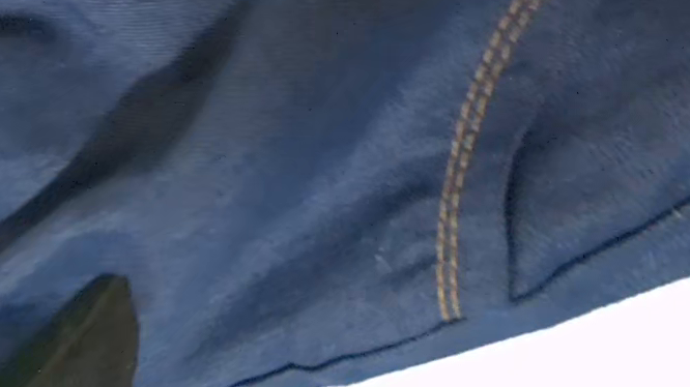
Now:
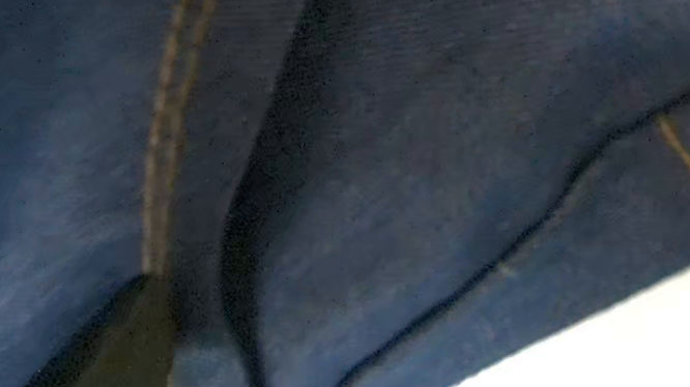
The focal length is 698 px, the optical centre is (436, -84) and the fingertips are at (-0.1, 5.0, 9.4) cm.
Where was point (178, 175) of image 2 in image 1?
[484, 119]
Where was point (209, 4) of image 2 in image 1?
[524, 19]
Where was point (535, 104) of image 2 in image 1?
out of view
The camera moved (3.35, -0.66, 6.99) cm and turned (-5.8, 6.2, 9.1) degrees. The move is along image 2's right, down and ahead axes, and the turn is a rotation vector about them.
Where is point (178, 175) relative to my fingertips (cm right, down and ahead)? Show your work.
In image 1: (484, 119)
Lens distortion: small
With the camera's turn undone = (484, 119) rotated by (5.8, -6.2, -9.1) degrees = (434, 40)
Disparity in x = 434 - 178 = 256 px
Pixels from centre = 434 - 436 = -2 px
Depth = (focal length * move right - pixels from centre * move ahead) / disparity = (698 * 3.35 - (-2) * 6.99) / 256 = (2338.3 - (-13.98)) / 256 = 2352.28 / 256 = 9.2 cm
Right of the camera ~ -3.4 cm
Down from the camera ~ 3.2 cm
Offset = (right, down, depth) - fingertips = (-3.4, 3.2, 9.2) - (-0.1, 5.0, 9.4) = (-3.3, -1.8, -0.2) cm
Between the fingers? maybe
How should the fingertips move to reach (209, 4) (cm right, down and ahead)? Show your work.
In image 1: (524, 19)
Lens distortion: small
With the camera's turn undone = (524, 19) rotated by (5.8, -6.2, -9.1) degrees = (457, -62)
Disparity in x = 457 - 209 = 248 px
Pixels from centre = 457 - 436 = 21 px
Depth = (focal length * move right - pixels from centre * move ahead) / disparity = (698 * 3.35 - 21 * 6.99) / 248 = (2338.3 - 146.79) / 248 = 2191.51 / 248 = 8.8 cm
Right of the camera = (x - centre x) * depth / focal length = (209 - 436) * 8.8 / 698 = -2.9 cm
Down from the camera = (y - centre y) * depth / focal length = (4 - (-84)) * 8.8 / 698 = 1.1 cm
Offset = (right, down, depth) - fingertips = (-2.9, 1.1, 8.8) - (-0.1, 5.0, 9.4) = (-2.8, -3.9, -0.6) cm
Between the fingers? no
